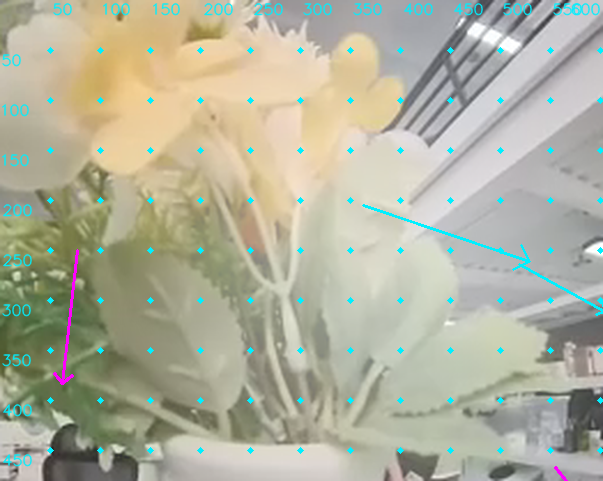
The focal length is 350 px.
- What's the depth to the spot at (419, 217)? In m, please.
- Approximately 2.77 metres.
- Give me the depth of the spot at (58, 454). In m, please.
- Approximately 1.12 metres.
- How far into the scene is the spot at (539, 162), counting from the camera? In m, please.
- Approximately 1.92 metres.
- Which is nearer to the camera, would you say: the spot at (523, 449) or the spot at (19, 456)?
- The spot at (523, 449).
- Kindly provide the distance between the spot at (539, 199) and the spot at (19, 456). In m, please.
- Approximately 5.20 metres.
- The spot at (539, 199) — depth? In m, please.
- Approximately 2.81 metres.
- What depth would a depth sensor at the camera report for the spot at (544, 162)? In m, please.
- Approximately 1.92 metres.
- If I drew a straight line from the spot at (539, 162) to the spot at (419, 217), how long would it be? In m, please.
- Approximately 1.01 metres.
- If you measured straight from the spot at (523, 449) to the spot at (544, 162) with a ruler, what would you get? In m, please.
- Approximately 1.71 metres.
